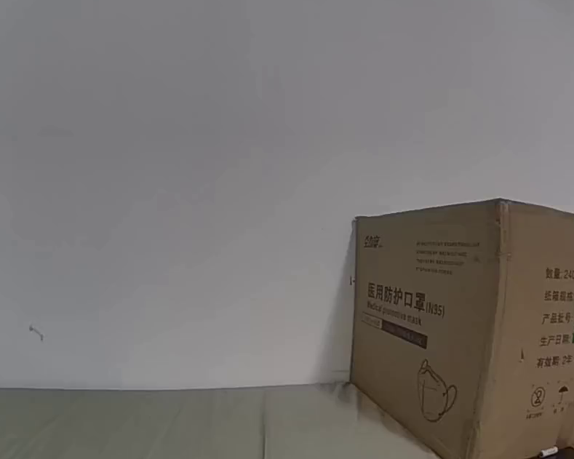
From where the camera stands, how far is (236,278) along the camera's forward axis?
3.694ft

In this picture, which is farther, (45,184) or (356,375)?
(356,375)

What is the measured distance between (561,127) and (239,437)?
1.621 metres

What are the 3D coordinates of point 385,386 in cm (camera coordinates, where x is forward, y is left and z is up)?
(97.8, -25.8, -38.4)

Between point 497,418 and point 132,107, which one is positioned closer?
point 497,418

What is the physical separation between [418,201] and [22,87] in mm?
1225

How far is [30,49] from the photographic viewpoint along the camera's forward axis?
100.1 cm

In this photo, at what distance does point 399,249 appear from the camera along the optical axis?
985 millimetres

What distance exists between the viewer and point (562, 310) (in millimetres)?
683

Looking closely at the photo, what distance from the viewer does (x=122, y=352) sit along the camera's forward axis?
40.43 inches

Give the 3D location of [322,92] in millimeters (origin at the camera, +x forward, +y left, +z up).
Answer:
(1215, -115, 411)

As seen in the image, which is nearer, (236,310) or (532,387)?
(532,387)

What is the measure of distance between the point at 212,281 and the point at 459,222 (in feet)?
2.149

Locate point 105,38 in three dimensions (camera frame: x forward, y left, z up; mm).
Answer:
(1063, 498, 579)

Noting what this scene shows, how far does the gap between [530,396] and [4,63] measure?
1546mm

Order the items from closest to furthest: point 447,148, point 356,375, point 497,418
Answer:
1. point 497,418
2. point 356,375
3. point 447,148

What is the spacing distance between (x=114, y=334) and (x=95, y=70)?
0.756 metres

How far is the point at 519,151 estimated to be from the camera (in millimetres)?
1370

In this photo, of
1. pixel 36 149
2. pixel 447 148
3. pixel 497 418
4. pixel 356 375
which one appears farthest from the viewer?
pixel 447 148

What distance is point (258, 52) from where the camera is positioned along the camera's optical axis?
3.853 ft

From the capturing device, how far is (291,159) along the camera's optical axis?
118.2cm

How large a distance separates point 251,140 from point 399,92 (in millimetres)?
511

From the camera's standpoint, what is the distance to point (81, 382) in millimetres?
987
